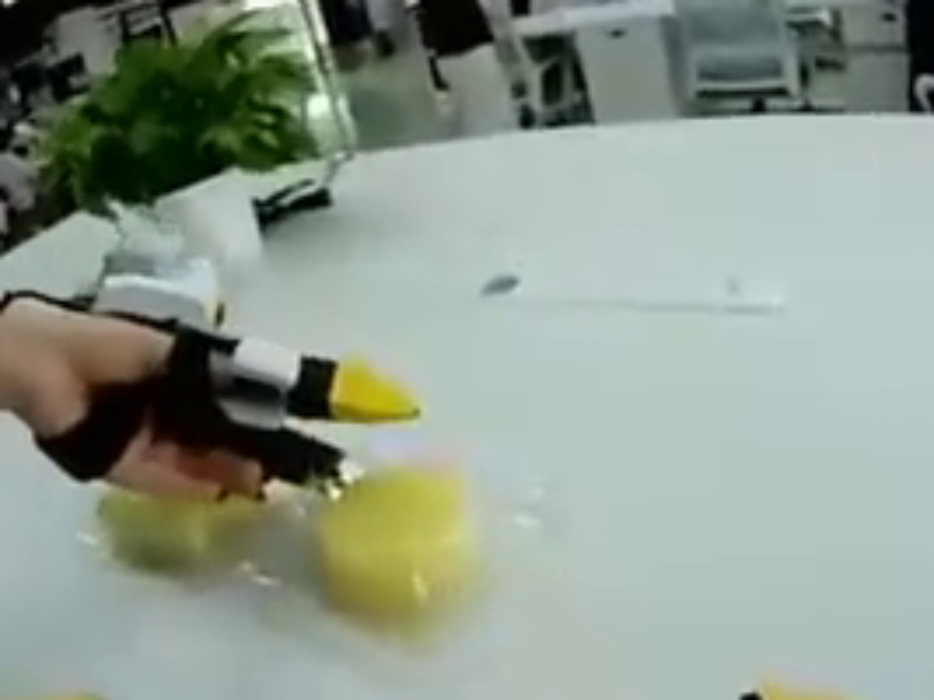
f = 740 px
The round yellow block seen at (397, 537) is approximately 7.7 centimeters in width.
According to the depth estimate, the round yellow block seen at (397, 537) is 34.8 centimeters from the camera.
